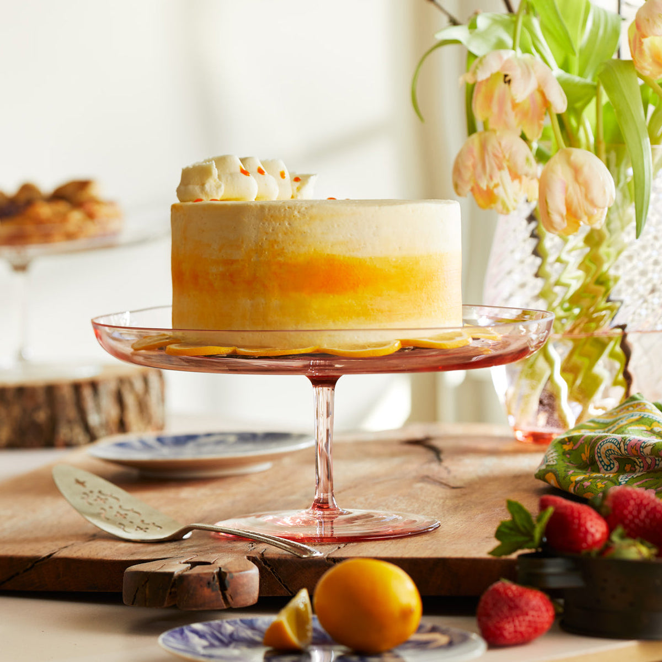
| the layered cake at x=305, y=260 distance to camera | 95 cm. |
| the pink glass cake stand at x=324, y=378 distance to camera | 98 cm. |
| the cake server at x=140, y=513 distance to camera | 103 cm. |
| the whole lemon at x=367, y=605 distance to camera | 76 cm. |
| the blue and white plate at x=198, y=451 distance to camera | 129 cm. |
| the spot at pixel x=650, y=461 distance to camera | 99 cm. |
